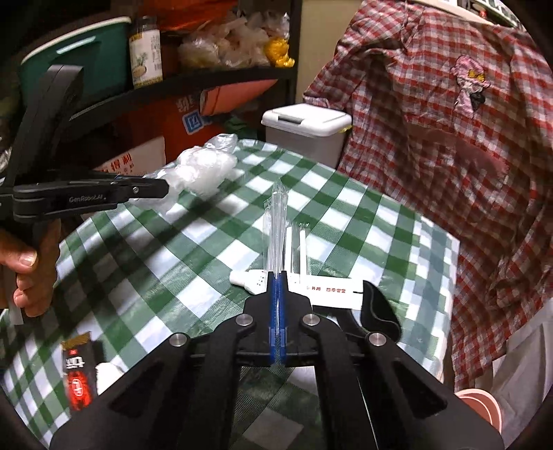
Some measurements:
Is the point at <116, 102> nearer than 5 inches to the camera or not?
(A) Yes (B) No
B
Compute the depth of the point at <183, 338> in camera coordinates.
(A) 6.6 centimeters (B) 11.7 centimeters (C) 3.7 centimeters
A
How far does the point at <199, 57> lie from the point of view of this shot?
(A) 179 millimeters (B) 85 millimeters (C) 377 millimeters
C
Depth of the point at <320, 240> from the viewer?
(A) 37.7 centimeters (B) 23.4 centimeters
B
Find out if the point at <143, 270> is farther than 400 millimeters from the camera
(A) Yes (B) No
B
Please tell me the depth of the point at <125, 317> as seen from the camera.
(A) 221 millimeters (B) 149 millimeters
B
